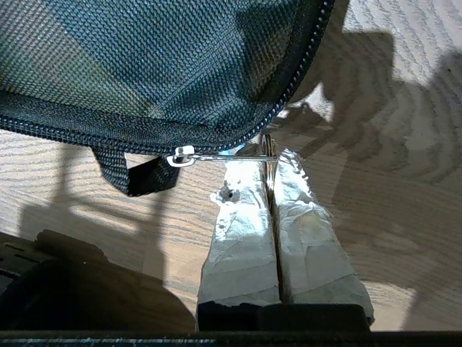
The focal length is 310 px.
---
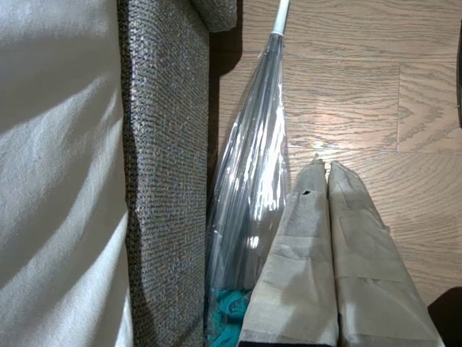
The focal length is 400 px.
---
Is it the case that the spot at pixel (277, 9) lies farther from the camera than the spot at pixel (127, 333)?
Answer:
yes
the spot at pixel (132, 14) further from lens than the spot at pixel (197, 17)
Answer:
no
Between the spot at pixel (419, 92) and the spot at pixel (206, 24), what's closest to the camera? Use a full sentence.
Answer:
Of the spot at pixel (419, 92) and the spot at pixel (206, 24), the shallower in depth is the spot at pixel (206, 24).
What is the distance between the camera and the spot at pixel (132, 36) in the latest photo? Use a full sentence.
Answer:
The spot at pixel (132, 36) in the latest photo sits 29.0 centimetres from the camera.
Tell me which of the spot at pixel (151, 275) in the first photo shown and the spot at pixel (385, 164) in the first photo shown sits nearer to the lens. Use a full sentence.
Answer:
Out of the spot at pixel (151, 275) in the first photo shown and the spot at pixel (385, 164) in the first photo shown, closest to the camera is the spot at pixel (385, 164) in the first photo shown.
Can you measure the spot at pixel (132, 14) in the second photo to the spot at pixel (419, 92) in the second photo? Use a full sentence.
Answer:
From the spot at pixel (132, 14) in the second photo to the spot at pixel (419, 92) in the second photo it is 43.8 centimetres.
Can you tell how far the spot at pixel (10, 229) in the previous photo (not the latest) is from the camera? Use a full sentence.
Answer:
Looking through the camera, the spot at pixel (10, 229) in the previous photo (not the latest) is about 35.9 centimetres away.
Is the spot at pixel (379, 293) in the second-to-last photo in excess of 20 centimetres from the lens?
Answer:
yes
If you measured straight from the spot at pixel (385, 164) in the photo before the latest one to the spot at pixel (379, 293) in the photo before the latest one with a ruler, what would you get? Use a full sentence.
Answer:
The 3D distance between the spot at pixel (385, 164) in the photo before the latest one and the spot at pixel (379, 293) in the photo before the latest one comes to 13.5 centimetres.
